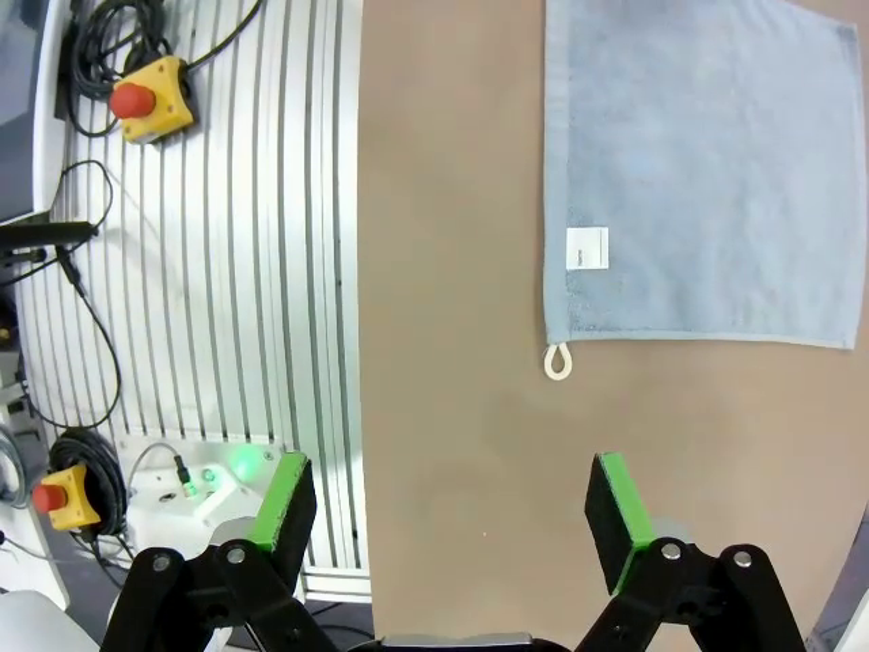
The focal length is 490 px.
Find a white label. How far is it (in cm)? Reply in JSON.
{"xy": [587, 241], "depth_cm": 35.6}
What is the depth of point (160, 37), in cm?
42.6
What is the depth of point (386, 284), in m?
0.365
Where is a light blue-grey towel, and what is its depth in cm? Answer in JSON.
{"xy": [704, 118], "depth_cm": 33.4}
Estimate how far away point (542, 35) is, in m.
0.325
